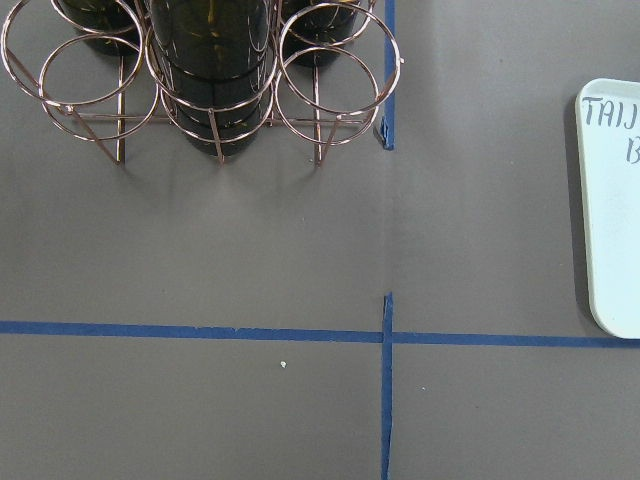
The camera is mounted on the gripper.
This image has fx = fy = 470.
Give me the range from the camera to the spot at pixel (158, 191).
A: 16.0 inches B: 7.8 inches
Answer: A: 16.0 inches
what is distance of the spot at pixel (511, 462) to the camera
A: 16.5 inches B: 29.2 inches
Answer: A: 16.5 inches
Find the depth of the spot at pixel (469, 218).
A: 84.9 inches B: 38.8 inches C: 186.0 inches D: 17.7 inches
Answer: D: 17.7 inches
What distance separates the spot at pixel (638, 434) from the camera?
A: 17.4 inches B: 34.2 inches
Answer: A: 17.4 inches
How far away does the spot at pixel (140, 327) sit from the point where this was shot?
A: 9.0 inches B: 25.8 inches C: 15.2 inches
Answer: C: 15.2 inches
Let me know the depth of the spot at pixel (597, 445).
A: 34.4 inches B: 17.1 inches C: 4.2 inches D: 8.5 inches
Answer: B: 17.1 inches
